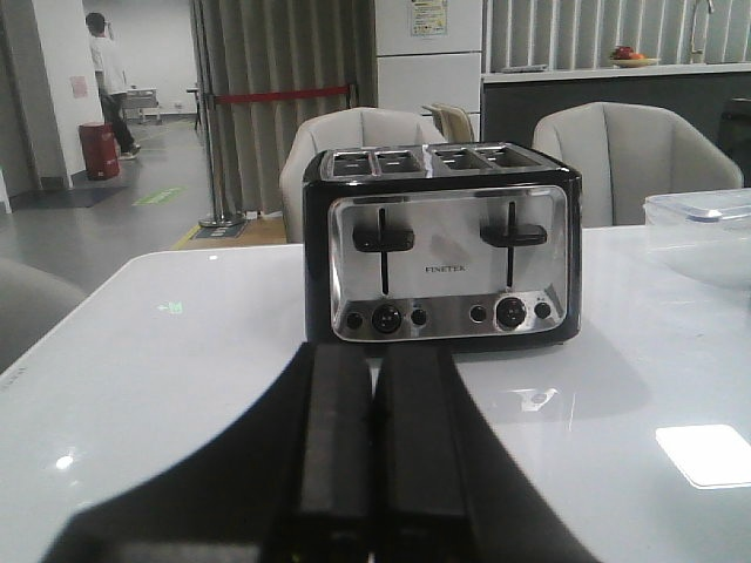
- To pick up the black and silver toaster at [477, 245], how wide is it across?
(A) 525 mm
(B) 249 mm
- B
